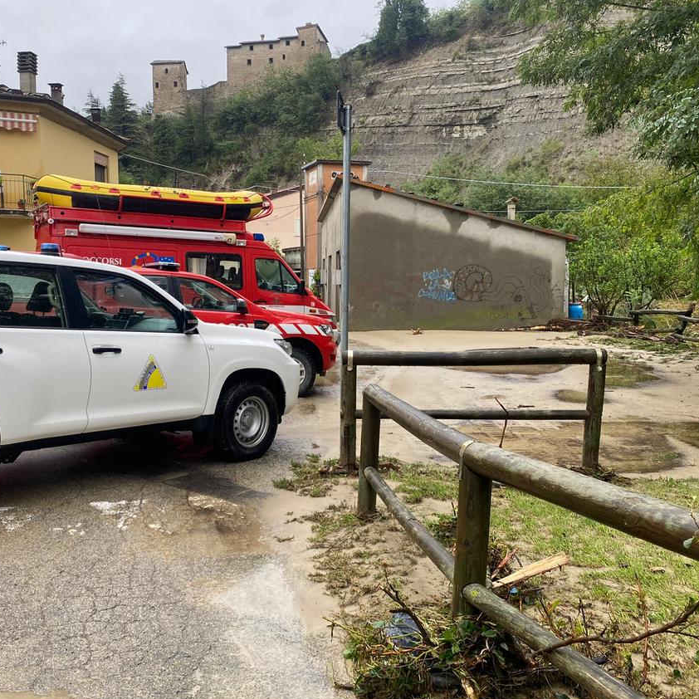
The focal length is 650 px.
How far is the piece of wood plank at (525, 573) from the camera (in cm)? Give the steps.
Edges: (491, 586), (568, 556)
Actual size ≈ 38.0 cm
Size in pixels = √((568 - 491)² + (586 - 556)²) = 83 px
Depth = focal length × actual size / size in pixels = 650 × 38.0 / 83 = 297.6 cm
